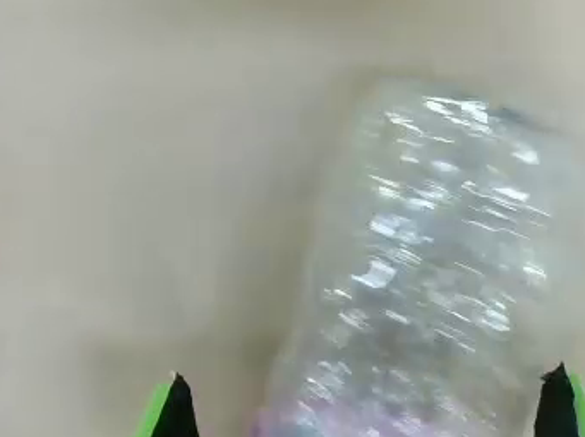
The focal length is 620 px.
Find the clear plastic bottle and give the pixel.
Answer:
(410, 323)

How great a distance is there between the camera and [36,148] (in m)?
0.157

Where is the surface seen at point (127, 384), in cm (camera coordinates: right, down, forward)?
(-4.7, 4.6, 16.7)

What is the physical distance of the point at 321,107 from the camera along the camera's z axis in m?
0.150

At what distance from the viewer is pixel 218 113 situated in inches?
5.99

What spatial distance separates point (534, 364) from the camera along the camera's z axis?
0.508 ft

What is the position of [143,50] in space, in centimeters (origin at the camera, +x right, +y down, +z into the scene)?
(-3.8, -4.2, 15.1)

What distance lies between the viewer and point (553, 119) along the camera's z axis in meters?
0.146

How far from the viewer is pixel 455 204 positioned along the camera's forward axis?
0.146 metres

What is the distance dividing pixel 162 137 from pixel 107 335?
5.6cm

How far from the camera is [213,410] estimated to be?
0.545ft

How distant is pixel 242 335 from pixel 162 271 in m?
0.027

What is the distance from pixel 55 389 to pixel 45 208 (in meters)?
0.054

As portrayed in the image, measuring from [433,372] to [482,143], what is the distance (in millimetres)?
57

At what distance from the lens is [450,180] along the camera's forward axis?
146mm
